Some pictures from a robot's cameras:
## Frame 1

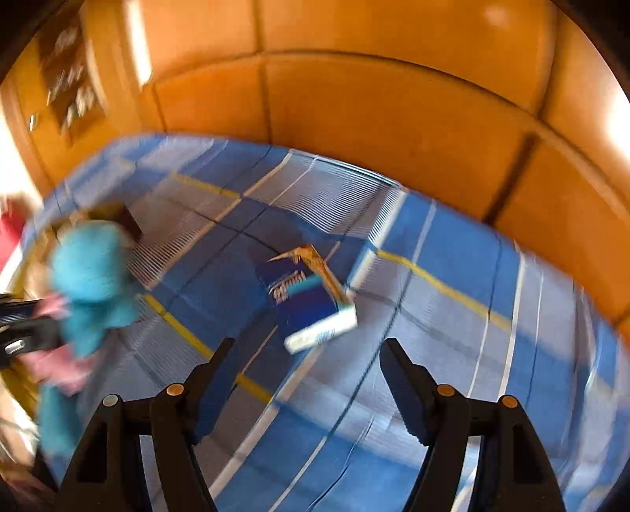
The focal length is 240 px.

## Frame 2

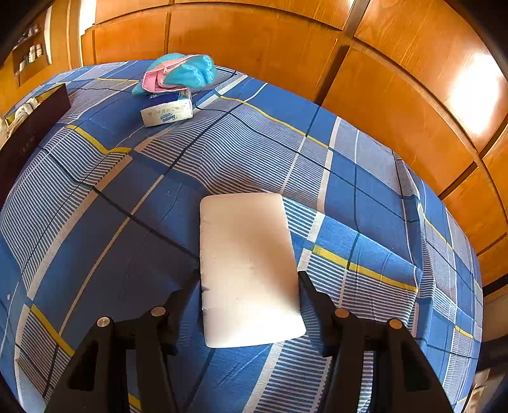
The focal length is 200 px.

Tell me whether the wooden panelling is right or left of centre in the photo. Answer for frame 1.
left
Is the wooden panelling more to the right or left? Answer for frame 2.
right
